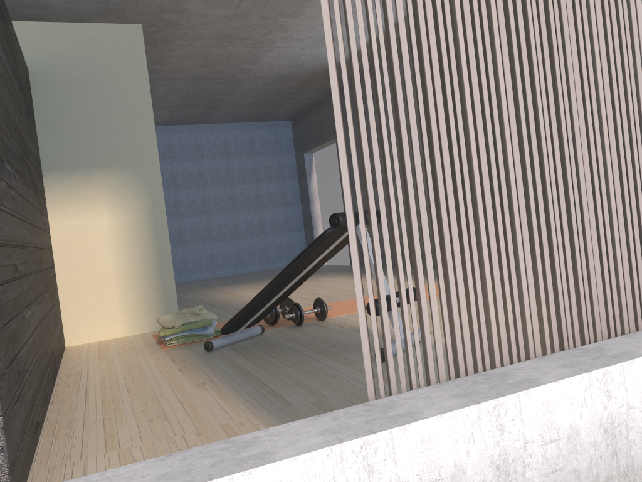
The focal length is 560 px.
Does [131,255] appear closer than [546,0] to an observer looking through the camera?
No

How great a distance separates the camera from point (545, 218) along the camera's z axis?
1615 millimetres

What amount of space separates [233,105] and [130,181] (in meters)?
4.68

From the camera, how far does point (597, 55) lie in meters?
1.66

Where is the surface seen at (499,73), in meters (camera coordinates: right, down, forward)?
(0.49, -0.46, 1.53)

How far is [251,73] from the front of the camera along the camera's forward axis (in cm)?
720

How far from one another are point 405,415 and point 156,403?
5.19 feet

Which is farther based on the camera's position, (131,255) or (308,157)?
(308,157)

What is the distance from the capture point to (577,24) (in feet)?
5.39

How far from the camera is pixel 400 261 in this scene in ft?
4.57

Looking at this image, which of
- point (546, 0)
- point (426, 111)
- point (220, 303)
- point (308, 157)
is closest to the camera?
point (426, 111)

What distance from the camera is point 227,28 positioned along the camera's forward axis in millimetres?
5566

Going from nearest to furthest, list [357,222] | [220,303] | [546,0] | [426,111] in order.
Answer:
1. [426,111]
2. [546,0]
3. [357,222]
4. [220,303]

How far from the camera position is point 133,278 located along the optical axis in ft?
14.8

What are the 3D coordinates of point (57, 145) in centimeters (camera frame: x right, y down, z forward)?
(-205, -74, 431)

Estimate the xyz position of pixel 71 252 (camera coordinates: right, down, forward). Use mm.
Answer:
(-1944, 90, 4337)

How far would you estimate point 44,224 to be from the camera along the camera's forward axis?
386cm

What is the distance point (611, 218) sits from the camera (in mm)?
1684

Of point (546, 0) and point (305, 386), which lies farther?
point (305, 386)

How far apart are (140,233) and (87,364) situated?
4.30 ft

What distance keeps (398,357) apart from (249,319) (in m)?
2.23

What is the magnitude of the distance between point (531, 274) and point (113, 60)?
158 inches

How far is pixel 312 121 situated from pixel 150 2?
511 cm
